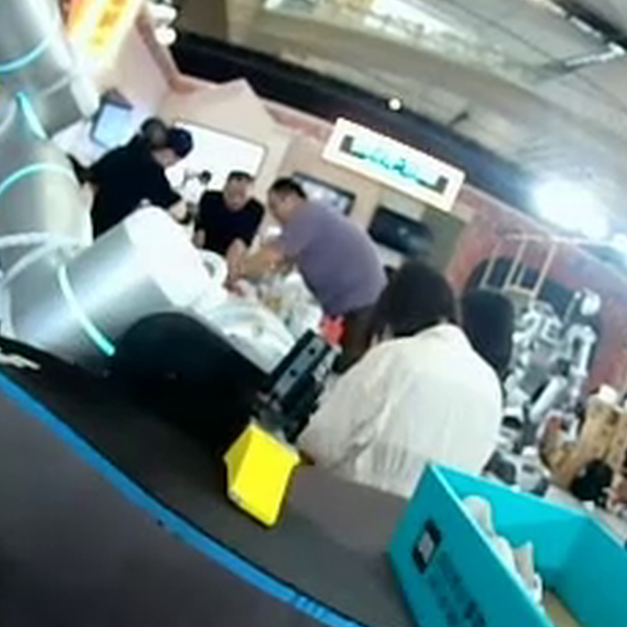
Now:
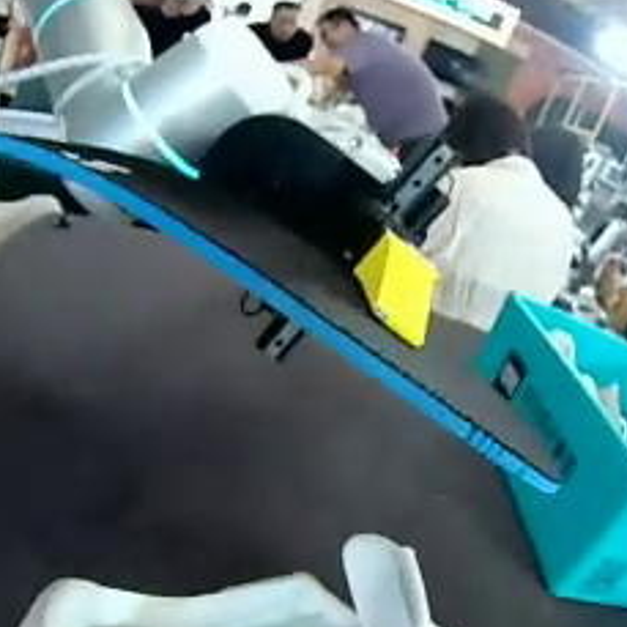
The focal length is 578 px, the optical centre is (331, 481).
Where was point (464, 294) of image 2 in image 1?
[395, 463]
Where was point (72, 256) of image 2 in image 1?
[19, 416]
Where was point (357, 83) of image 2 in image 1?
[301, 255]
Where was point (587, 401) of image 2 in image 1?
[494, 562]
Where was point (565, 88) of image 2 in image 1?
[507, 249]
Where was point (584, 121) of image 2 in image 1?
[525, 280]
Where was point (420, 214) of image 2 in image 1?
[297, 401]
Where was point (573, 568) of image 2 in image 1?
out of view
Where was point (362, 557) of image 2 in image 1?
out of view
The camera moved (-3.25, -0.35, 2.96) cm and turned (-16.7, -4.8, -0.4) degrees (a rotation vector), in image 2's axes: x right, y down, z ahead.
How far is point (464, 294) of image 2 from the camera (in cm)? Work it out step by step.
Same point in image 1: (395, 463)
Lens distortion: too large to triangulate
Estimated depth ≈ 114.2 cm
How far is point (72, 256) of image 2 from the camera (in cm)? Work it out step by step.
Same point in image 1: (19, 416)
Lens distortion: too large to triangulate
Estimated depth ≈ 66.2 cm
